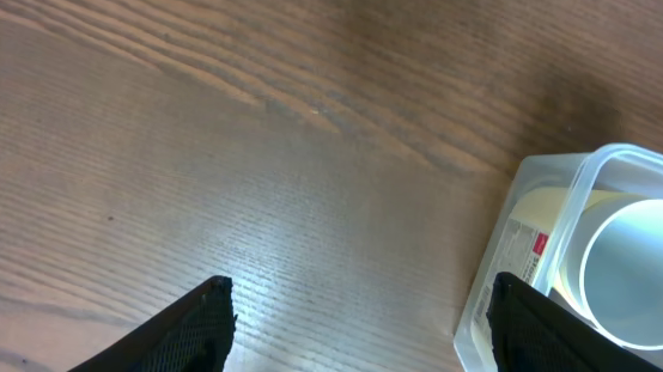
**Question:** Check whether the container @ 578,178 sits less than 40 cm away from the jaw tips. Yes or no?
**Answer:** yes

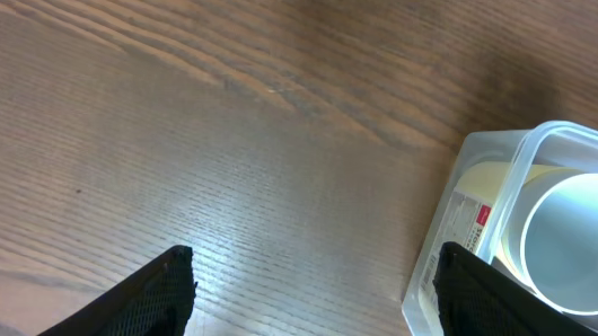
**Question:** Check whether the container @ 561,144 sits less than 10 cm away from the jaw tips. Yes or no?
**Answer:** no

